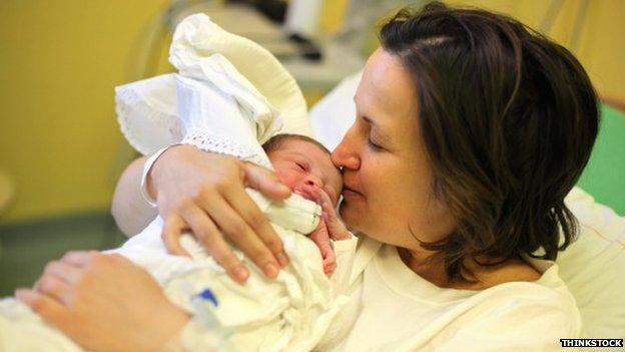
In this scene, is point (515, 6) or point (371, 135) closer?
point (371, 135)

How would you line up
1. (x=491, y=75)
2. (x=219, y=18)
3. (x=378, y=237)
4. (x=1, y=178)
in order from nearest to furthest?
(x=491, y=75) → (x=378, y=237) → (x=1, y=178) → (x=219, y=18)

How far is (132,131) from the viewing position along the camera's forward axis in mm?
1249

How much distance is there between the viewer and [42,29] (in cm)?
201

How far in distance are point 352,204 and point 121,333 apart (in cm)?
44

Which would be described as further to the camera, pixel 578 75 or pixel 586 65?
pixel 586 65

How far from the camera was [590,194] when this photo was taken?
1349 mm

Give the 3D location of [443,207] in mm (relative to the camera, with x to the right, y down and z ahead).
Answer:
(215, 51, 923)

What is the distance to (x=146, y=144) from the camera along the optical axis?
1.26 m

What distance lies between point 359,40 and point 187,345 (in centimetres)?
186

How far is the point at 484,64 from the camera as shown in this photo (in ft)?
2.74

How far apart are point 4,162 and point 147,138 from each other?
1.22m

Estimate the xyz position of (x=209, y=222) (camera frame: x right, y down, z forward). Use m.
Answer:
(-0.15, 0.07, 0.80)

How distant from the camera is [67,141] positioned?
2223mm

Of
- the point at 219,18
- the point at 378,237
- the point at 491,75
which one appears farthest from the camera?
the point at 219,18

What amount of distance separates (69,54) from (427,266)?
1637 millimetres

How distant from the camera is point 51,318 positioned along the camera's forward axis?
675 millimetres

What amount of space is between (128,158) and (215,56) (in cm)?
134

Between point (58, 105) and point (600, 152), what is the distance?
6.08 feet

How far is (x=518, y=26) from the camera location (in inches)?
36.4

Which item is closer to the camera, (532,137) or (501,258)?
(532,137)

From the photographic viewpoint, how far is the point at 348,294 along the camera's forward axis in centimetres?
100

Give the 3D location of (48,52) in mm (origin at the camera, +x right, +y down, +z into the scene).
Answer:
(-962, -449, 2049)
